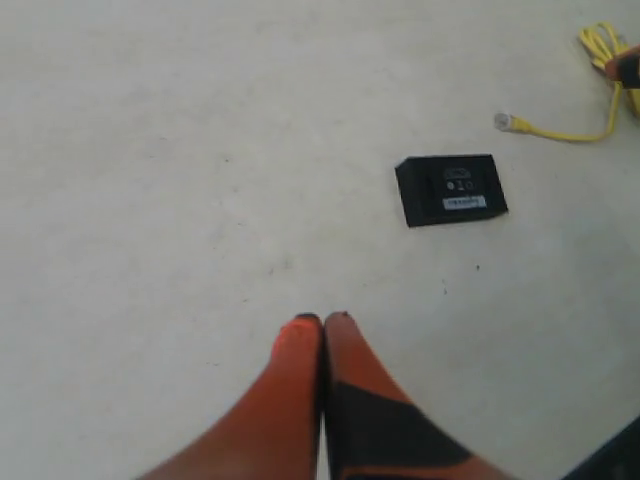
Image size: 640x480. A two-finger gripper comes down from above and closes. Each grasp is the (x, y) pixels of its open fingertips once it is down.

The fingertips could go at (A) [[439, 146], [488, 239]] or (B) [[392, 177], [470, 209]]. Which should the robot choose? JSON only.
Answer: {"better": "A", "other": "finger_hits_object"}

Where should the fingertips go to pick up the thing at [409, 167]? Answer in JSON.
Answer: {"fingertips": [[435, 151], [457, 236]]}

